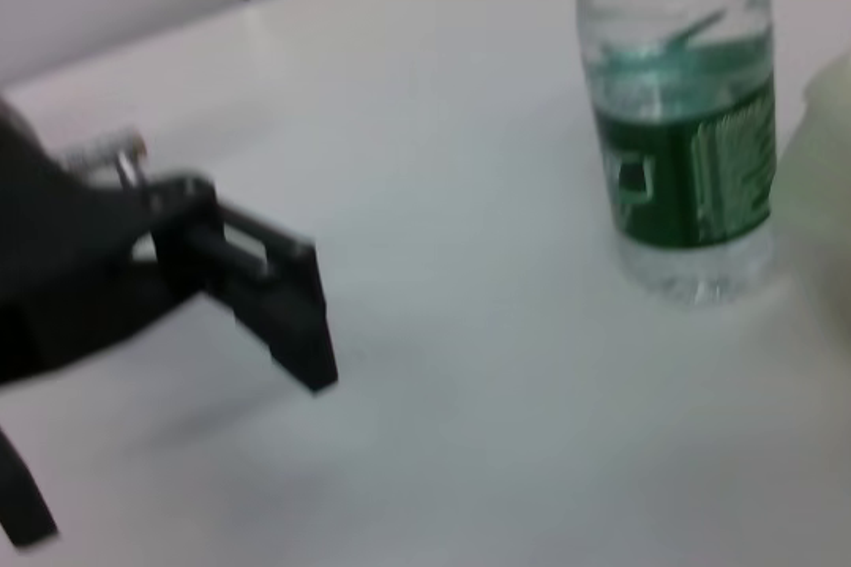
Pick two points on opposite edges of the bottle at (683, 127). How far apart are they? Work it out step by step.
Real span ≈ 5.6 cm
Endpoints: (598, 129), (774, 125)
Span in the image = sqrt((774 - 598)^2 + (129 - 125)^2) = 176 px
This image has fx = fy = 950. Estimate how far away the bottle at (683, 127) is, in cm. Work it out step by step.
Depth = focal length * real span / span in the image = 950 * 5.6 / 176 = 30.2 cm
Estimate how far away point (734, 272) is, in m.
0.336
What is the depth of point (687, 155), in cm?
30.1
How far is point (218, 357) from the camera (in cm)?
38.6
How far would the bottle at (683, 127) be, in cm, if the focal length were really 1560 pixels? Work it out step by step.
Depth = focal length * real span / span in the image = 1560 * 5.6 / 176 = 49.6 cm
